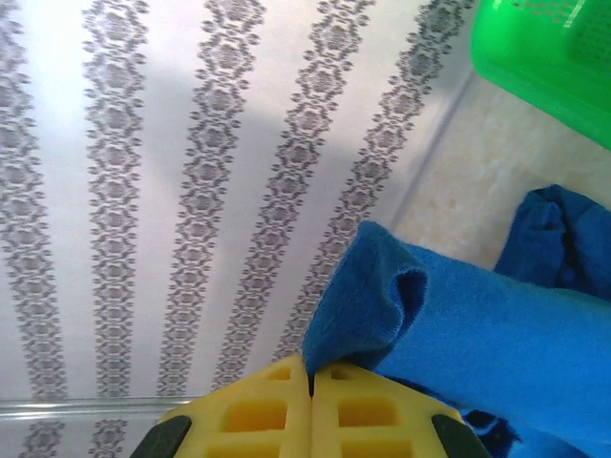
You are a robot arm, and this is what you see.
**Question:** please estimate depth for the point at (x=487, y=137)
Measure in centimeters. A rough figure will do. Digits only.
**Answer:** 49

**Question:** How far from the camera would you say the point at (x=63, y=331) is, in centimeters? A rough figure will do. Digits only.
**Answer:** 76

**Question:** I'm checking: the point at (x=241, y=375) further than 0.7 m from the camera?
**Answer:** yes

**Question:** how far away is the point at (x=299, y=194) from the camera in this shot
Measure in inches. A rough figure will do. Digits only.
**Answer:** 26

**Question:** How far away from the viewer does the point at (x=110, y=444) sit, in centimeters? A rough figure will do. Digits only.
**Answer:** 88

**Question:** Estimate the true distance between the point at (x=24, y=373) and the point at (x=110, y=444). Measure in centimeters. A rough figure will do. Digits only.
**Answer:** 25

